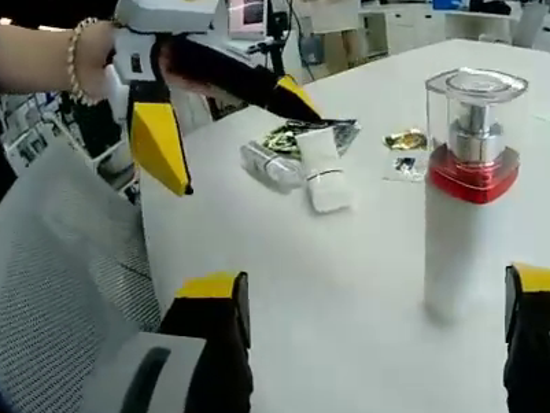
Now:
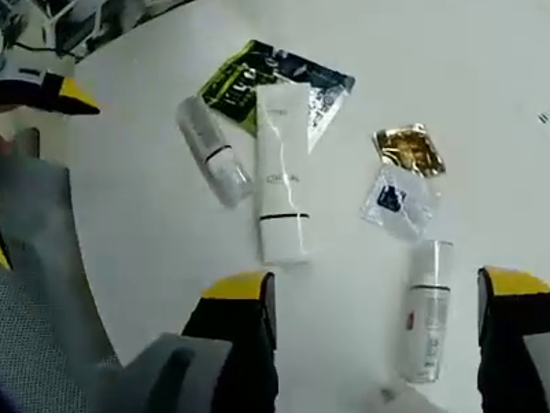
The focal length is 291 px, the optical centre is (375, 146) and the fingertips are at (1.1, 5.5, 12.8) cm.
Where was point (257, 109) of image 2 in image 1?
[298, 145]
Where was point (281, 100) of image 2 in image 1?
[314, 137]
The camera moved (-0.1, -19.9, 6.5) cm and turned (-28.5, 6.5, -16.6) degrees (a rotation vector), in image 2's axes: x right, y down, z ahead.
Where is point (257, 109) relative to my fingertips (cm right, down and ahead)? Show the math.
Match in image 1: (298, 145)
Lens distortion: small
Without the rotation = (298, 145) rotated by (28.5, -6.5, 16.6) degrees = (273, -49)
Disparity in y = -49 - 109 = -158 px
Pixels from centre = -49 - 146 = -195 px
Depth = (focal length * move down - pixels from centre * move ahead) / disparity = (291 * (-19.9) - (-195) * 6.5) / (-158) = (-5790.9 - (-1267.5)) / (-158) = -4523.4 / (-158) = 28.6 cm
Right of the camera ~ -12.5 cm
Down from the camera ~ -3.9 cm
From the fingertips = (right, down, depth) - fingertips = (-12.5, -3.9, 28.6) - (1.1, 5.5, 12.8) = (-13.6, -9.4, 15.8) cm
If I closed now, would that point be between the fingertips? no
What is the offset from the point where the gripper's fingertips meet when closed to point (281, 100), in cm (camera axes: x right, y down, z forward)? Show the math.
Match in image 1: (314, 137)
Lens distortion: small
Without the rotation = (314, 137) rotated by (28.5, -6.5, 16.6) degrees = (295, -53)
Disparity in y = -53 - 100 = -153 px
Pixels from centre = -53 - 146 = -199 px
Depth = (focal length * move down - pixels from centre * move ahead) / disparity = (291 * (-19.9) - (-199) * 6.5) / (-153) = (-5790.9 - (-1293.5)) / (-153) = -4497.4 / (-153) = 29.4 cm
Right of the camera ~ -10.0 cm
Down from the camera ~ -4.8 cm
From the fingertips = (right, down, depth) - fingertips = (-10.0, -4.8, 29.4) - (1.1, 5.5, 12.8) = (-11.1, -10.3, 16.6) cm
If I closed now, would that point be between the fingertips? no
